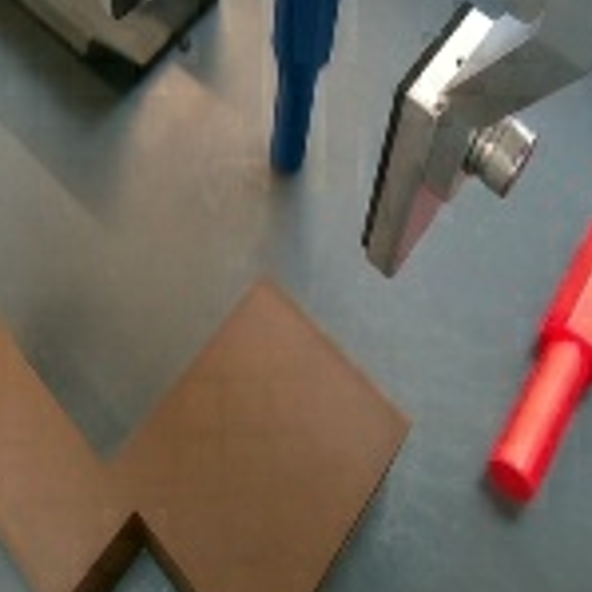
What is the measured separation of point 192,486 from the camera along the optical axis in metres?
0.181

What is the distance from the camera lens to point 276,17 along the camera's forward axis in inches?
8.64

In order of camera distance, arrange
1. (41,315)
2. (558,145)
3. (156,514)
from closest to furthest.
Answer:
(156,514), (41,315), (558,145)

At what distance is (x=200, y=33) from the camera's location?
0.967ft

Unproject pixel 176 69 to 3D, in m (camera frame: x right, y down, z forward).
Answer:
(-0.056, -0.080, 0.284)

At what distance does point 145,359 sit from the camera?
227 millimetres

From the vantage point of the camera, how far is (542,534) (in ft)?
0.725

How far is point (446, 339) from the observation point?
0.245 m

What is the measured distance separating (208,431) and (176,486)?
16mm

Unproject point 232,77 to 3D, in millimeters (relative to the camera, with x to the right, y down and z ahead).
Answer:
(-30, -77, 285)

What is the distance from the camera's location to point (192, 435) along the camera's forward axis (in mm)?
187

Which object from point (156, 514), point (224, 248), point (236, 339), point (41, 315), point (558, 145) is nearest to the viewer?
point (156, 514)

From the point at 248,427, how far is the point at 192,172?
0.341 ft

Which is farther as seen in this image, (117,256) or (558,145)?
(558,145)

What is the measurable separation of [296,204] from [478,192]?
79mm

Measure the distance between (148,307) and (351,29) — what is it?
0.151m

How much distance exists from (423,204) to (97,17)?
0.698ft

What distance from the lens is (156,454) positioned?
0.183 metres

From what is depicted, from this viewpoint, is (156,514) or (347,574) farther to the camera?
(347,574)

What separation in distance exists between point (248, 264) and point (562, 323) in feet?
0.376

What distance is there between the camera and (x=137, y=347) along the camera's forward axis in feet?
0.749

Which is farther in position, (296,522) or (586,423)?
(586,423)

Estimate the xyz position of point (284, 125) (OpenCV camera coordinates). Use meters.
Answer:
(-0.005, -0.052, 0.250)
